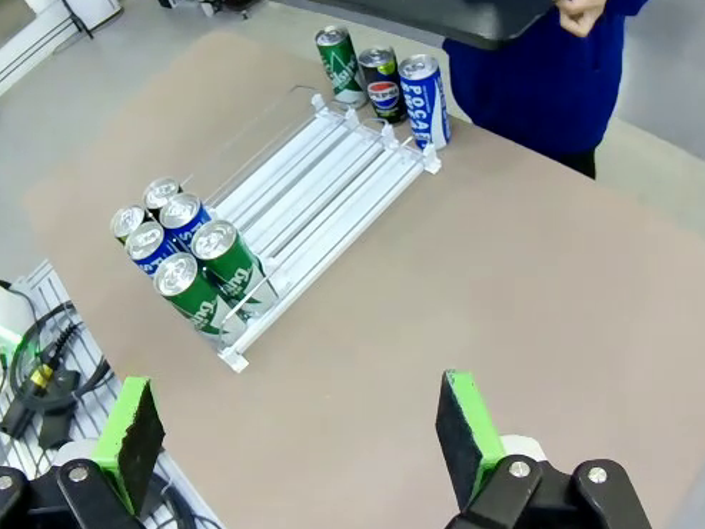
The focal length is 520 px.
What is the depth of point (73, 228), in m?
0.867
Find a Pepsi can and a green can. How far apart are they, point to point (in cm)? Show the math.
Pepsi can: pixel (183, 215), depth ≈ 57.7 cm
Green can: pixel (332, 40), depth ≈ 72.1 cm
Gap in the image plane ≈ 30.8 cm
Depth gap = 72.1 - 57.7 = 14.4 cm
Straight-line distance = sqrt(gap in the image plane^2 + depth gap^2) = sqrt(30.8^2 + 14.4^2) = 34.0 cm
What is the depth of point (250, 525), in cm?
48.1
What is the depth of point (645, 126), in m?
1.655
